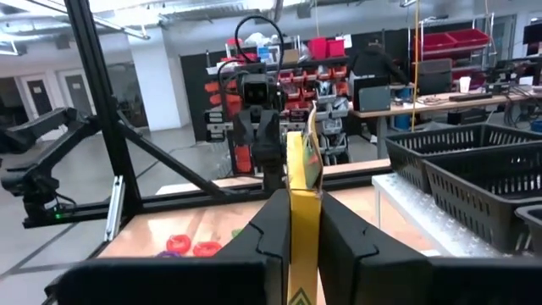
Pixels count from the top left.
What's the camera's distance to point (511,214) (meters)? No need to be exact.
0.18 m

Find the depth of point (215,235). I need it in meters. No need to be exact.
0.55 m

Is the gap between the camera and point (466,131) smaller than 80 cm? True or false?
True

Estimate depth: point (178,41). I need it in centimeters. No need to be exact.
452 cm

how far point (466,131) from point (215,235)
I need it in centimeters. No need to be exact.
47 cm

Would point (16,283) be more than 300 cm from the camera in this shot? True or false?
False

